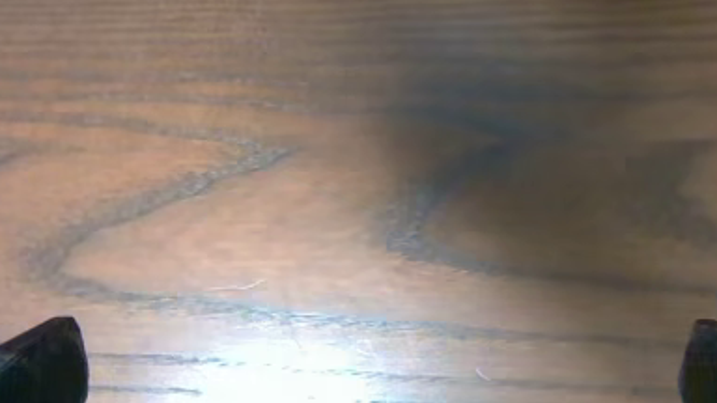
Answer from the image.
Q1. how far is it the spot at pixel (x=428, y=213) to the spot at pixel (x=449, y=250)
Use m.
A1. 0.016 metres

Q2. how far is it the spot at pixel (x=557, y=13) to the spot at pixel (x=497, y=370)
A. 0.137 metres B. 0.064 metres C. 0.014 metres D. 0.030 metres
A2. A

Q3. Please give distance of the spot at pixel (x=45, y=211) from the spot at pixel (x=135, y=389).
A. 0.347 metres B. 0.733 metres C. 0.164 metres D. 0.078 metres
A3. D

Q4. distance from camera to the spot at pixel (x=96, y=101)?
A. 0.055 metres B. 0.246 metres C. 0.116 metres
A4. B

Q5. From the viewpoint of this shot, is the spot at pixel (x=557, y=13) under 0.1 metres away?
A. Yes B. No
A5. B

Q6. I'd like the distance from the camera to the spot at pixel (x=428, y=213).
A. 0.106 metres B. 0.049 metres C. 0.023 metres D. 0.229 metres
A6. D

